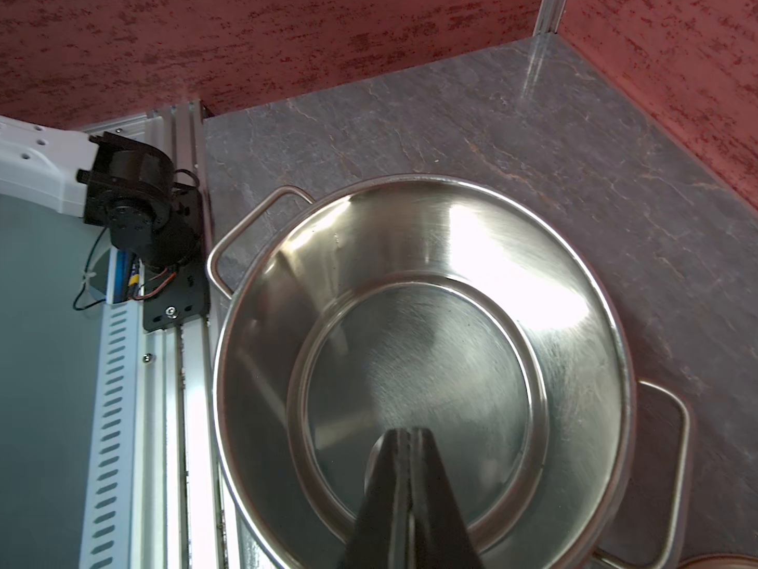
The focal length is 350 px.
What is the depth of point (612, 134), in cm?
56.6
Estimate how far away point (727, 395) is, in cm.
36.2
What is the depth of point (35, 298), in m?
0.427
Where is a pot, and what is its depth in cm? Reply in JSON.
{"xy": [419, 307], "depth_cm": 41.5}
